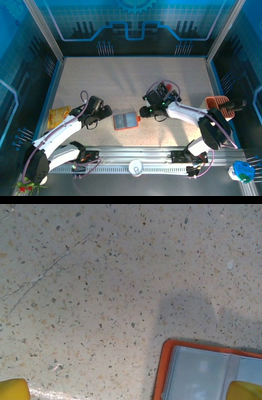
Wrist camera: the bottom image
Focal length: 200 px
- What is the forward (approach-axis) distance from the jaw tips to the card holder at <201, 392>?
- About 67 millimetres.
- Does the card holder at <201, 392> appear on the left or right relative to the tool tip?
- Right.
